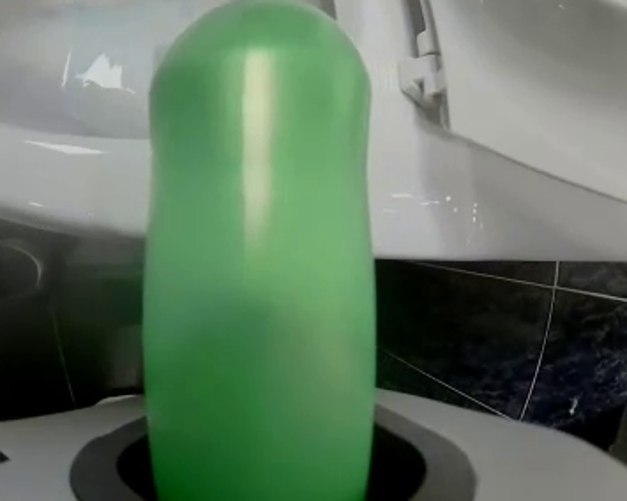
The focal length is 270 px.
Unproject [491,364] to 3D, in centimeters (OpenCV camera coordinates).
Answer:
(31.3, 19.7, 41.2)

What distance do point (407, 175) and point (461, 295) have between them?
14.63 inches

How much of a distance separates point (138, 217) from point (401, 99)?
194mm

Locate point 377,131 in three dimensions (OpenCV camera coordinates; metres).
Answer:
(0.046, -0.082, 0.174)

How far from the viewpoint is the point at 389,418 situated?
7.0cm

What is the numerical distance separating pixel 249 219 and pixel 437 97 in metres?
0.184

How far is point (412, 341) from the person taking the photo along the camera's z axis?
21.92 inches

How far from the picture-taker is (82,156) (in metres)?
0.093

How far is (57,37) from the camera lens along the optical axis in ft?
0.518

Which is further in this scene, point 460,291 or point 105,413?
point 460,291

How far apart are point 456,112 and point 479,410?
0.515 metres

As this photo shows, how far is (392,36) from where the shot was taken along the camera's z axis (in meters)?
0.174

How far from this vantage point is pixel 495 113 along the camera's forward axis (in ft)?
0.423

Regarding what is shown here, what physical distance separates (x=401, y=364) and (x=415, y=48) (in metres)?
0.588

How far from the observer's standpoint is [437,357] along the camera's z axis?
1.667ft

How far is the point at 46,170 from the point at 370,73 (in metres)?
0.207

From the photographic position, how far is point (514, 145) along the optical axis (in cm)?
12.4

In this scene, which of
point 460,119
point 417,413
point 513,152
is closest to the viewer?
point 417,413

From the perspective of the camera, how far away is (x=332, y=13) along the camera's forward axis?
189 mm

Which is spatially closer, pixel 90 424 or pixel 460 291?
pixel 90 424

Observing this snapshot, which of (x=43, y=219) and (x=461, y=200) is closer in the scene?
(x=43, y=219)

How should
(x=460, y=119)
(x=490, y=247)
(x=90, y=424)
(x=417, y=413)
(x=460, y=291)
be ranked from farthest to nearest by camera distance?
(x=460, y=291), (x=490, y=247), (x=460, y=119), (x=417, y=413), (x=90, y=424)

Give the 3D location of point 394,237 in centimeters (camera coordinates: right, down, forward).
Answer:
(5.9, -0.9, 19.2)
